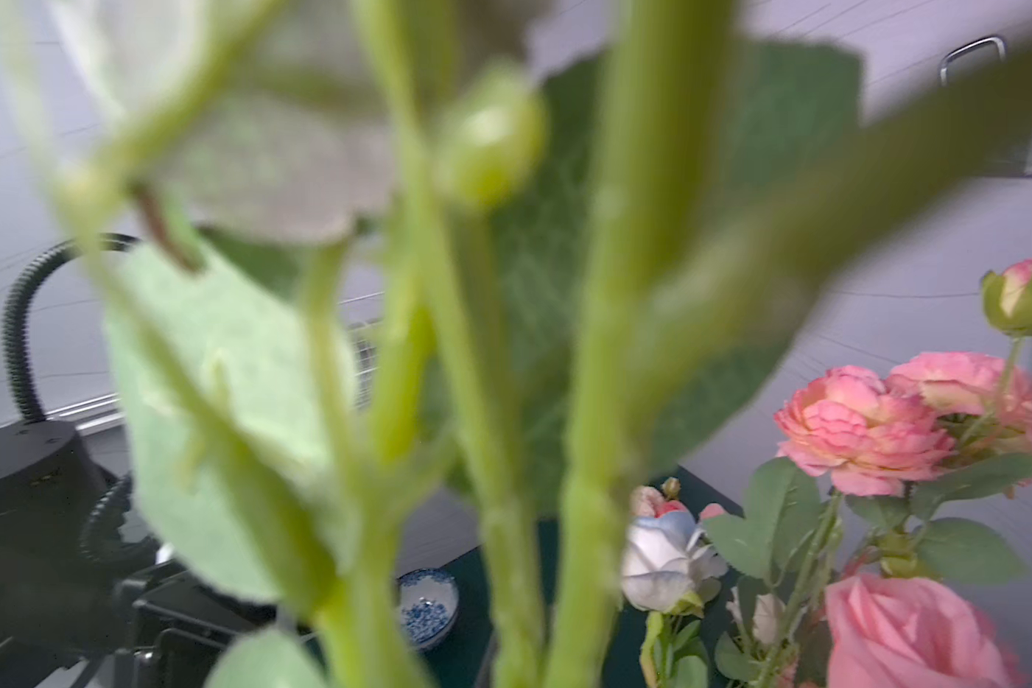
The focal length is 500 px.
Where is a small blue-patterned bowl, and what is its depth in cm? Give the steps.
Location: (428, 607)
Edge pixels: (428, 569), (430, 648)
Apparent span = √((430 − 428)² + (648 − 569)²) = 79 px
Real span ≈ 11.8 cm
Distance = focal length × real span / apparent span = 500 × 11.8 / 79 = 74.7 cm
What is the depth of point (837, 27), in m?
0.599
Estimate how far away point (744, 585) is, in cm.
28.3
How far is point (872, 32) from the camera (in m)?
0.568
